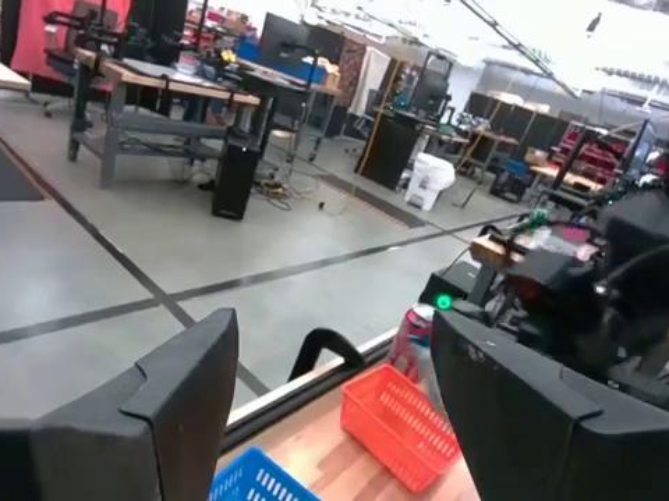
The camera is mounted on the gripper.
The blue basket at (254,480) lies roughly 0.390 meters from the fingertips.
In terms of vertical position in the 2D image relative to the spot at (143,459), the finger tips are further up.
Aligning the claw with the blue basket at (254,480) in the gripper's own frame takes 0.054 meters left and 0.302 meters down.
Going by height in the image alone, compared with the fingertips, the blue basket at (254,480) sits lower.
